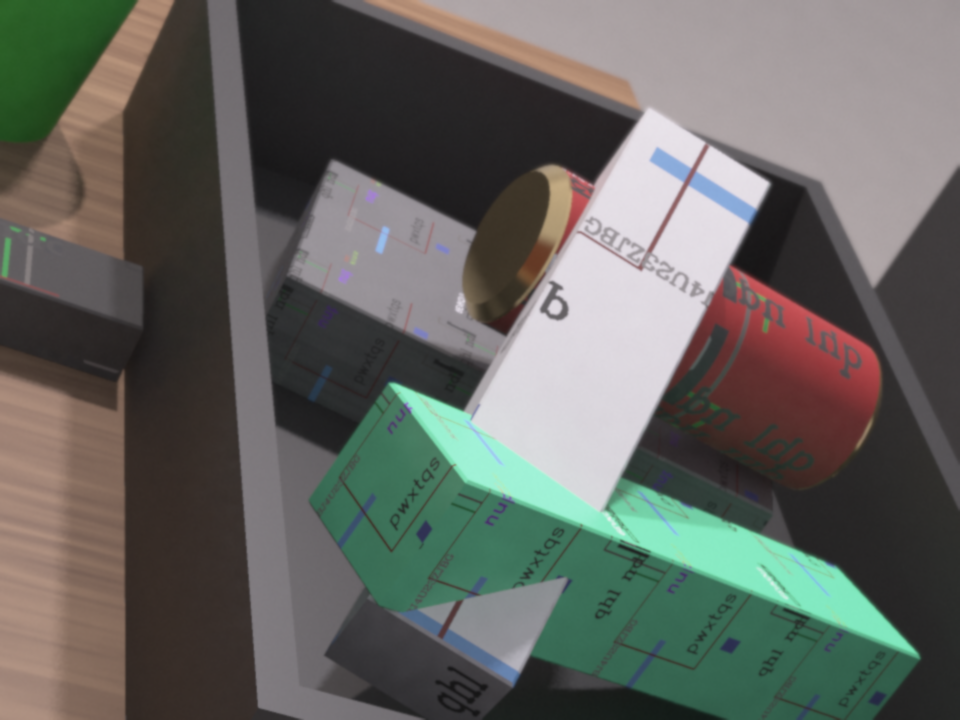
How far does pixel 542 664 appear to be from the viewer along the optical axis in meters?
0.66

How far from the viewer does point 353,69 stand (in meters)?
0.81

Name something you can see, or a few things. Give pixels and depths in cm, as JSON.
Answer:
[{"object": "box", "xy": [573, 397], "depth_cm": 60.6}]

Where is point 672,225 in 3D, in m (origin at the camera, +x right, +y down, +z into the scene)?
(0.055, -0.039, 0.644)

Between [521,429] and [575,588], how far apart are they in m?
0.04

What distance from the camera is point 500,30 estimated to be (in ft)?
9.19

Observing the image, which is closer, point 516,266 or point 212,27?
point 516,266

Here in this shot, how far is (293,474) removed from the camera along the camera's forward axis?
2.236 ft

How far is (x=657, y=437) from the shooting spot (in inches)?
28.50

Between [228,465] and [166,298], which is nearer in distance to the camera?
[228,465]

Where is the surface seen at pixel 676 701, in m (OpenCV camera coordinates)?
(0.055, 0.095, 0.627)

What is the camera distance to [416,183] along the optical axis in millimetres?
840

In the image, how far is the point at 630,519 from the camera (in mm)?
604

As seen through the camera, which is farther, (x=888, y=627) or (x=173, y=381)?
(x=888, y=627)

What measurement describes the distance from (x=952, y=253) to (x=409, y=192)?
15.63 inches

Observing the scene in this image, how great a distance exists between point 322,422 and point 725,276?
0.14 meters

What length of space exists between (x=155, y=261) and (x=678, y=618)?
0.20 m

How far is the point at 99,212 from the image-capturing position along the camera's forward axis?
2.476ft
